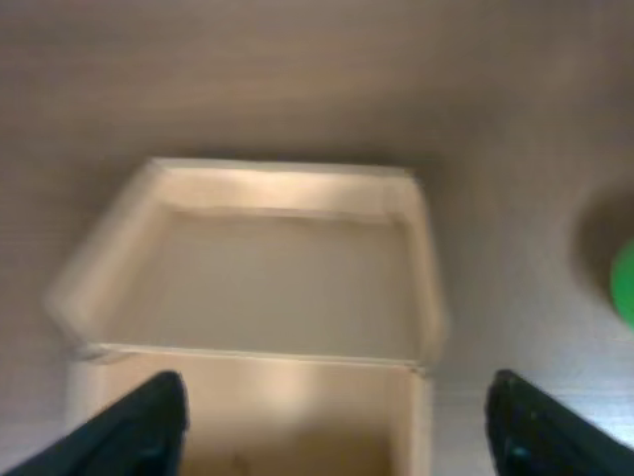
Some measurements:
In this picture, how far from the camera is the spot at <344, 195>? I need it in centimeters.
Approx. 33.9 centimetres.
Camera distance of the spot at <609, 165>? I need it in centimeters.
Approx. 34.8 centimetres.
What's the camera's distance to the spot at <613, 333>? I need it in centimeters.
Approx. 33.0 centimetres.
